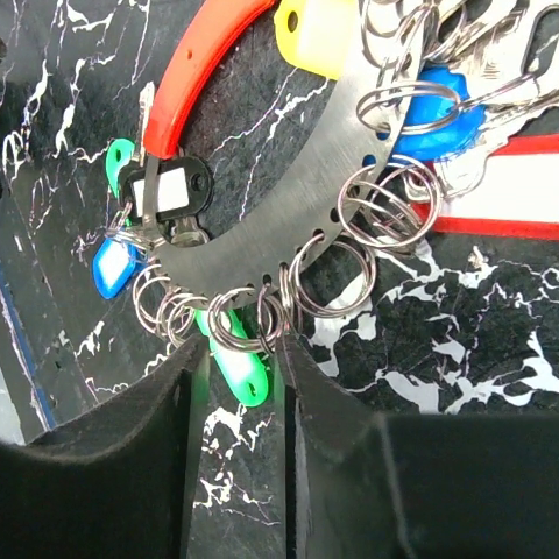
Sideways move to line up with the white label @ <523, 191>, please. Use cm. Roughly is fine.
It comes to 6 centimetres to the right.
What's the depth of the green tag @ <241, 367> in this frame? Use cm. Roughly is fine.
Somewhere near 18 centimetres.
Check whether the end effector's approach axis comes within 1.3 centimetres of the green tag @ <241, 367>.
No.
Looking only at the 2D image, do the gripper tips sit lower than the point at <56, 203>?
Yes.
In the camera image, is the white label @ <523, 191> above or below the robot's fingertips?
The white label @ <523, 191> appears above the robot's fingertips in the camera image.
